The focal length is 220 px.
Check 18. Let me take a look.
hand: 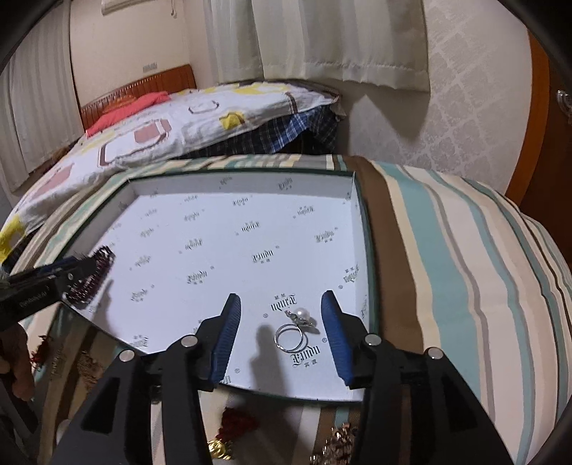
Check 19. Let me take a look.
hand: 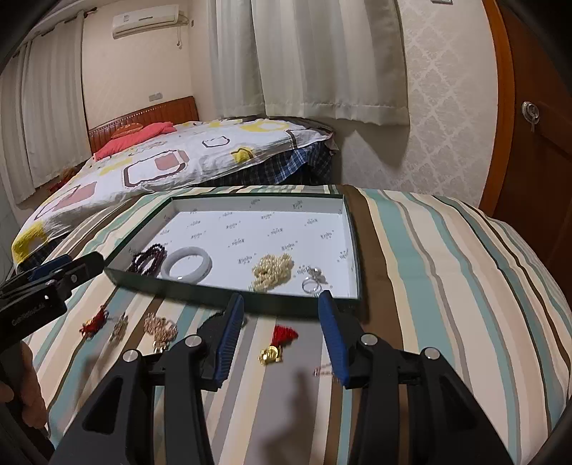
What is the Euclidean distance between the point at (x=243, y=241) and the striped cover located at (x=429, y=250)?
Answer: 27.5 centimetres
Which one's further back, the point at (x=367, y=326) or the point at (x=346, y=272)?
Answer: the point at (x=346, y=272)
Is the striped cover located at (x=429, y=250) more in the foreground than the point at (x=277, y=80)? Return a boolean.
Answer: true
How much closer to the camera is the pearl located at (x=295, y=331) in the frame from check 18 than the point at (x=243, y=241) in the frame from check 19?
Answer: 17.5 centimetres
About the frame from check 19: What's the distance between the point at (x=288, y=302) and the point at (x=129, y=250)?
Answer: 27.2 centimetres
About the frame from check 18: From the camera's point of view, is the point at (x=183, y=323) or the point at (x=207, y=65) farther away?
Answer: the point at (x=207, y=65)
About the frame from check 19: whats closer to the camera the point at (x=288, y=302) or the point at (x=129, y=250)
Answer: the point at (x=288, y=302)
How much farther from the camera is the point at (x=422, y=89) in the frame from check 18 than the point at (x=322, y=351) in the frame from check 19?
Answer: 25.8 centimetres
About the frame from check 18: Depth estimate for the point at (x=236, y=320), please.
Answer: 10.7 centimetres
